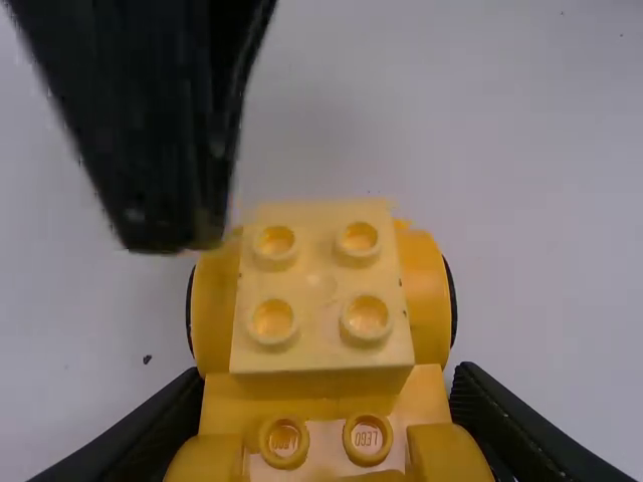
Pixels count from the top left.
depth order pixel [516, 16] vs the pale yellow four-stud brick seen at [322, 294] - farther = Pixel [516, 16].
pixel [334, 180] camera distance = 14.3 cm.
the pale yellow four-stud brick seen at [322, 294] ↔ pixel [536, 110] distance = 14.4 cm.
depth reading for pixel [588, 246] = 12.7 cm.
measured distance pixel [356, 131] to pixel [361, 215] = 8.4 cm.
